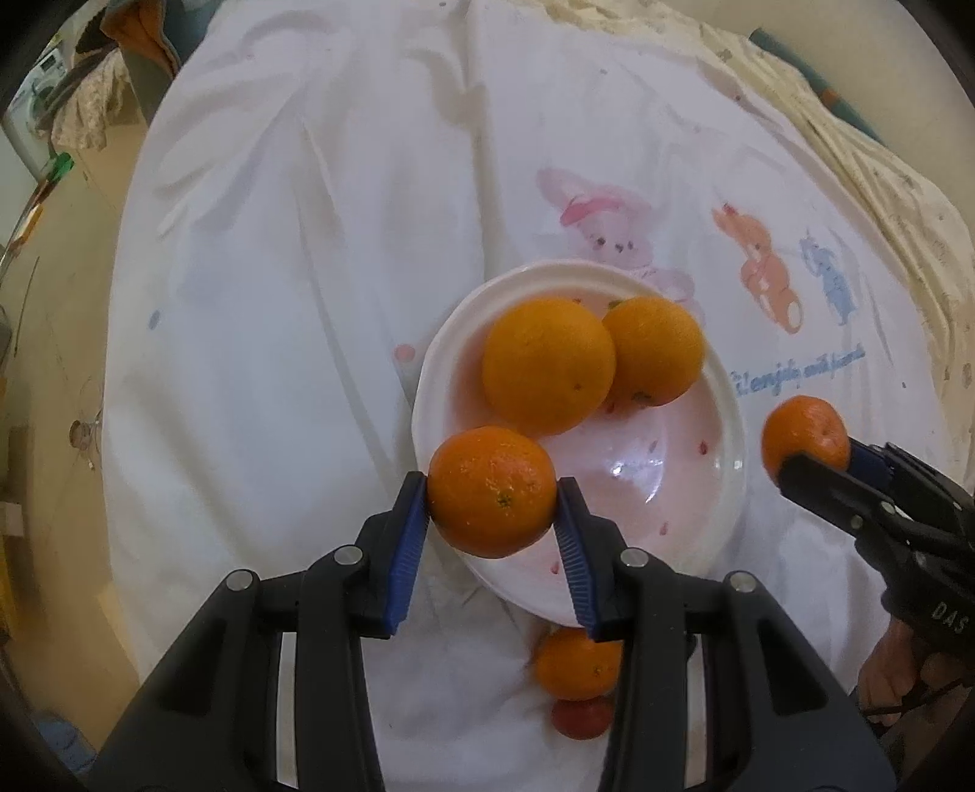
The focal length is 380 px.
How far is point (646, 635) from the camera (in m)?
0.053
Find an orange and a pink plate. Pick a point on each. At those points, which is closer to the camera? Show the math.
Orange: at (549, 359), depth ≈ 15.5 cm
Pink plate: at (665, 471), depth ≈ 20.6 cm
Compare the depths: 15.5 < 20.6
Answer: orange
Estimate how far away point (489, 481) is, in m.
0.104
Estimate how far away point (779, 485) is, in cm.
11.0
